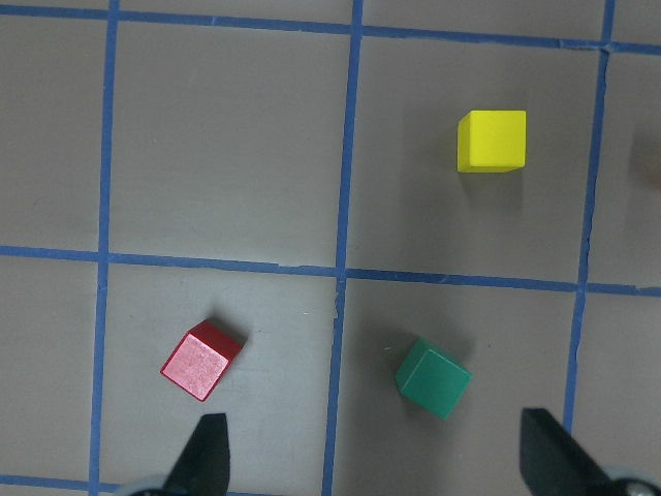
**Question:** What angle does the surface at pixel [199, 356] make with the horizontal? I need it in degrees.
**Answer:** 3°

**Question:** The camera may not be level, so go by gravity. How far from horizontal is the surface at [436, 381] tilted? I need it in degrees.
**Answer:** 1°

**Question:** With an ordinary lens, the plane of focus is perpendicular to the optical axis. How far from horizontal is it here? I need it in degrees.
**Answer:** 3°

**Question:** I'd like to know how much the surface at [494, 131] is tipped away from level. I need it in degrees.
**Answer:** 2°

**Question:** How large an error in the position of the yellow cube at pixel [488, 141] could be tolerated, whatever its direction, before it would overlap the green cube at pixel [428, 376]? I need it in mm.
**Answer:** 161 mm

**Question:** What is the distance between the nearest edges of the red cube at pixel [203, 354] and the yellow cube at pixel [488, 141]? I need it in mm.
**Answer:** 268 mm

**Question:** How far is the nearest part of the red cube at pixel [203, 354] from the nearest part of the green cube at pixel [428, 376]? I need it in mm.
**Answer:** 151 mm

